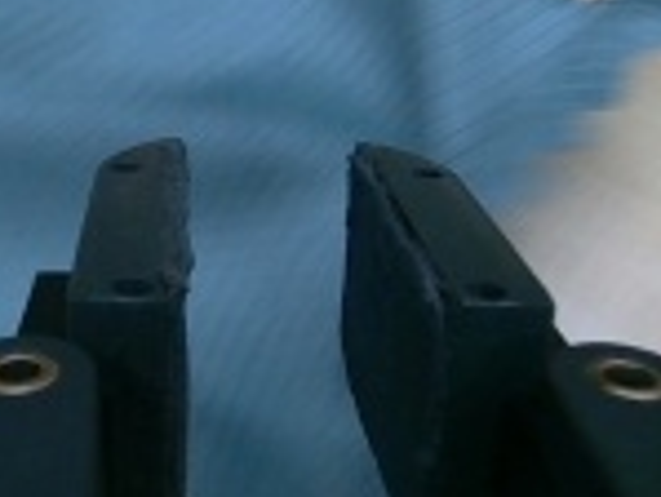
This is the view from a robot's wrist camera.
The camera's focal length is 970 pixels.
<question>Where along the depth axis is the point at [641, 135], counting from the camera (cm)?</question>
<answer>The point at [641, 135] appears at a camera distance of 17.0 centimetres.</answer>
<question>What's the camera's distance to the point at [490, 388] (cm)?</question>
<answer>The point at [490, 388] sits 7.7 centimetres from the camera.</answer>
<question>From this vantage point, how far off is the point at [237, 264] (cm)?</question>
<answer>Looking through the camera, the point at [237, 264] is about 13.3 centimetres away.</answer>
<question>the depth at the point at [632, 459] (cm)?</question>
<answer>The camera sees the point at [632, 459] at a depth of 6.6 centimetres.</answer>
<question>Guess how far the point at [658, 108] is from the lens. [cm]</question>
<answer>The z-distance from the camera to the point at [658, 108] is 17.3 centimetres.</answer>
